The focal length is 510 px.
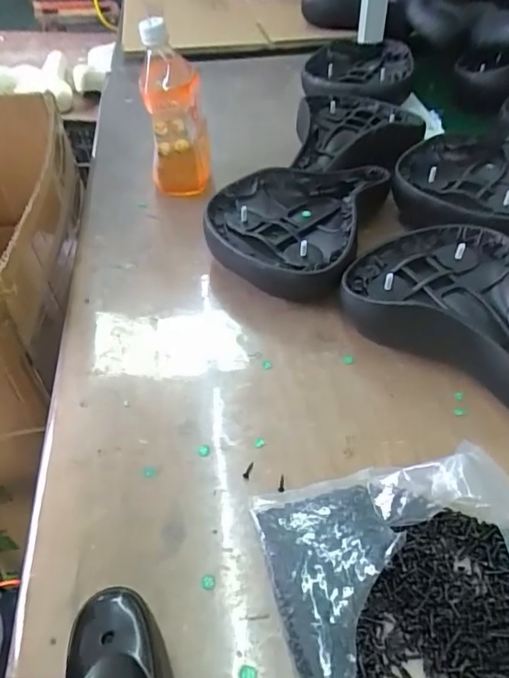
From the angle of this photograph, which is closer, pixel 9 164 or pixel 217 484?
pixel 217 484

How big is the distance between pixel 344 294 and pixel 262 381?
11.1 centimetres

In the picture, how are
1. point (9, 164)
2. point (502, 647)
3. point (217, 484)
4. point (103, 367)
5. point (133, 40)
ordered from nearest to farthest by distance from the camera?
1. point (502, 647)
2. point (217, 484)
3. point (103, 367)
4. point (9, 164)
5. point (133, 40)

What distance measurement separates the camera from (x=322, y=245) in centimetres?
53.4

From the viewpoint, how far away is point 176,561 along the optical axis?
37.3cm

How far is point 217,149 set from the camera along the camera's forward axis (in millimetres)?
1008

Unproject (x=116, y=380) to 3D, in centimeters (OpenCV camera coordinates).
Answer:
(-13.0, 3.9, 48.5)

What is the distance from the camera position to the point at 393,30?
1.027 m

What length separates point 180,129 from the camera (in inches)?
23.45

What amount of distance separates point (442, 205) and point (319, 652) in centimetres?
45.0

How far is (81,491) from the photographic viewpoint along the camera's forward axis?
1.341 feet

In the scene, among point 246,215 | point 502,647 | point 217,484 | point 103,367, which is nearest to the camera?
point 502,647

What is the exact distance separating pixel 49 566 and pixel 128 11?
122.4 centimetres

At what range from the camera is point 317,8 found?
0.918 metres

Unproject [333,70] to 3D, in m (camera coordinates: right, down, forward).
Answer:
(0.123, -0.420, 0.803)

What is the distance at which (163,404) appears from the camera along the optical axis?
466mm

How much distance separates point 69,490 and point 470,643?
0.998 feet

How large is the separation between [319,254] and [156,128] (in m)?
0.250

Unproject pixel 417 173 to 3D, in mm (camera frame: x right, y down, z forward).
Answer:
(196, -199, 618)

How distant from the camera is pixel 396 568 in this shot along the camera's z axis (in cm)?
35.4

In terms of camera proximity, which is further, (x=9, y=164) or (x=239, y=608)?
(x=9, y=164)

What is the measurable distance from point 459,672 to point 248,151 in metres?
0.959

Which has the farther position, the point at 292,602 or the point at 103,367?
the point at 103,367
